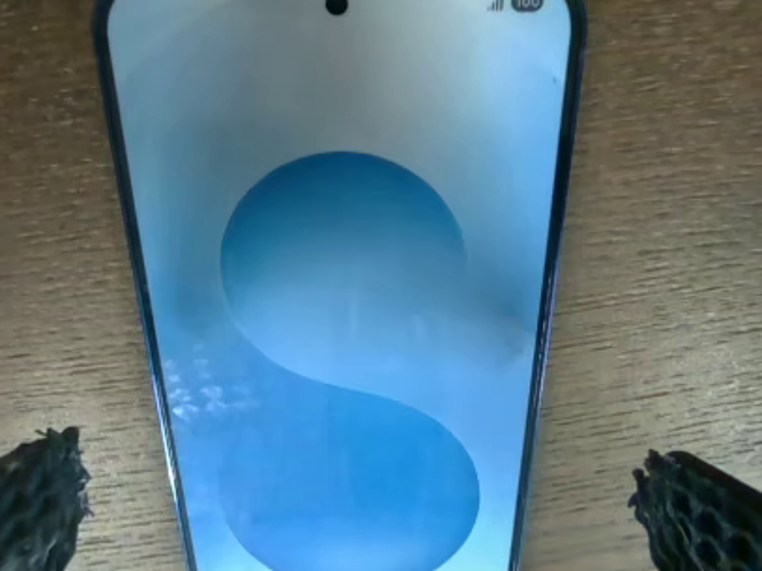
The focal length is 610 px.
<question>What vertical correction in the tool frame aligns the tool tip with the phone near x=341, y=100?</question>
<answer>52 millimeters up</answer>
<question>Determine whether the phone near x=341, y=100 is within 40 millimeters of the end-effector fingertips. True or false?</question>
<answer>false</answer>
